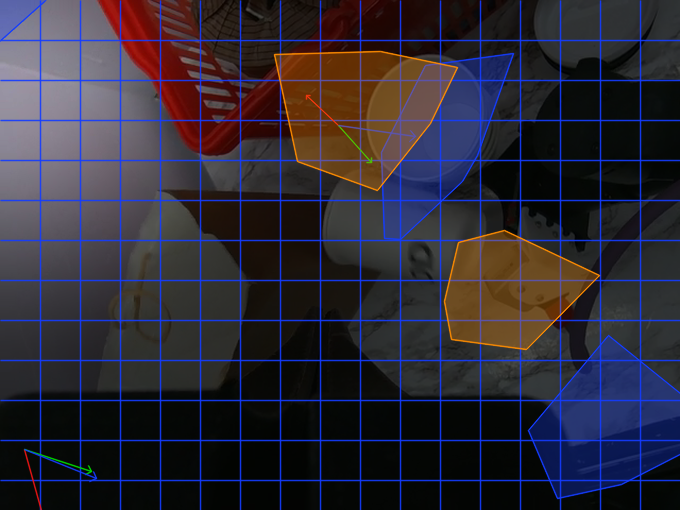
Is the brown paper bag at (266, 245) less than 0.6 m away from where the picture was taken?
yes
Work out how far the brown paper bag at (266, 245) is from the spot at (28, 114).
approx. 0.396 m
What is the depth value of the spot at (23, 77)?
approx. 0.512 m
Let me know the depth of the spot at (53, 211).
approx. 0.453 m
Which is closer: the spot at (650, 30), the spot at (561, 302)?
the spot at (561, 302)
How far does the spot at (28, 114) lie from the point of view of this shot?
approx. 0.490 m
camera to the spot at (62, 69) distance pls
approx. 0.550 m
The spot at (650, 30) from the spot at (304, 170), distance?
approx. 0.390 m
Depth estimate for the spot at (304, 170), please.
approx. 0.559 m
